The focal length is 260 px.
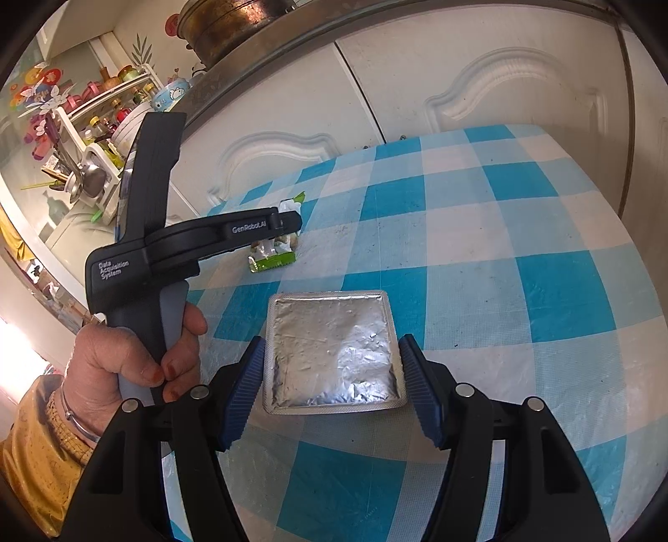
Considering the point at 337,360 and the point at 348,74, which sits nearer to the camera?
the point at 337,360

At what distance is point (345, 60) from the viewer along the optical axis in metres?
0.223

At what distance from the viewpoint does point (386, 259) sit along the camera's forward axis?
0.171 metres

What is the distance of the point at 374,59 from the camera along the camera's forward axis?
215 millimetres

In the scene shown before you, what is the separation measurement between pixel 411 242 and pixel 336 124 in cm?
22.3

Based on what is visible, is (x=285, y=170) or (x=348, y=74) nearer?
(x=348, y=74)

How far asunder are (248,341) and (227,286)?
3.35 inches

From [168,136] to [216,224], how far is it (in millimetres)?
67

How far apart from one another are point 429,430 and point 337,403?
4.6 cm

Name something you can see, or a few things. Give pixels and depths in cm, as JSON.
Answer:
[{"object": "square silver foil pack", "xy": [334, 355], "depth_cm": 11.8}]

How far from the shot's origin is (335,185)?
0.274 meters

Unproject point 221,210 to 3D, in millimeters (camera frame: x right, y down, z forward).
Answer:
(-203, -117, 415)

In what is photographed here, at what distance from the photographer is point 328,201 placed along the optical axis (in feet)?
0.840

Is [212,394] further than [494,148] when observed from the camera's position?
No

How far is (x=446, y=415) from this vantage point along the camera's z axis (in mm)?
66

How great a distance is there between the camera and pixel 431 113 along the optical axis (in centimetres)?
25.4

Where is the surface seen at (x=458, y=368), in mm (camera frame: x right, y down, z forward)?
(58, 44, 106)

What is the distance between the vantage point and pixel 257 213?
142mm
